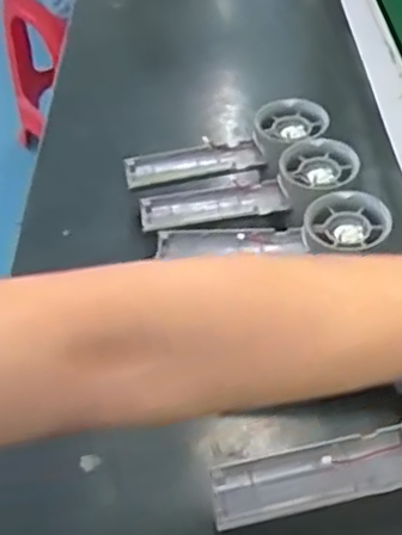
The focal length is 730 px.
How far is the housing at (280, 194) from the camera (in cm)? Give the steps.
Edge pixels: (144, 231), (357, 153)
Real span ≈ 16.8 cm
Span in the image = sqrt((357 - 144)^2 + (231 - 153)^2) = 227 px
Depth = focal length * real span / span in the image = 730 * 16.8 / 227 = 54.0 cm
